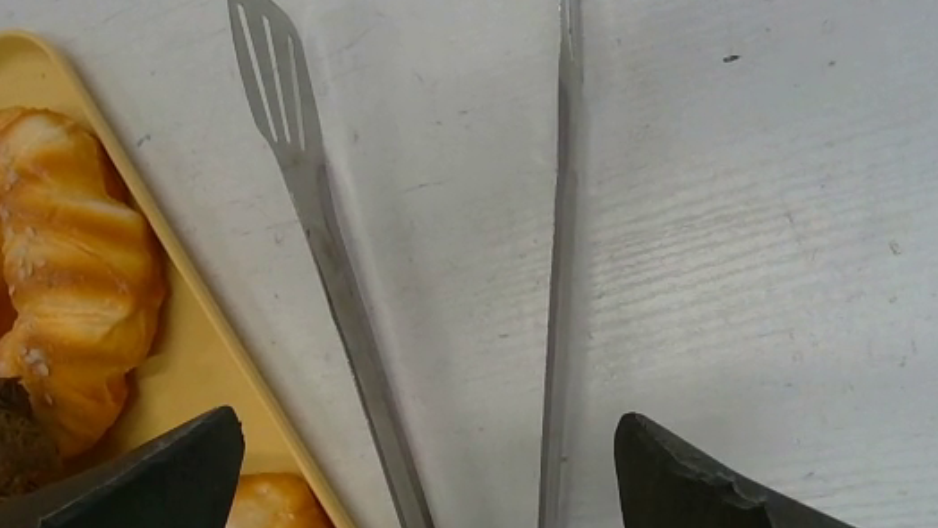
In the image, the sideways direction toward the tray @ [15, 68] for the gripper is left.
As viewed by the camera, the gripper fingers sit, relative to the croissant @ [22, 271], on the right.
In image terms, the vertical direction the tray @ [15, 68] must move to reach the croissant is down.
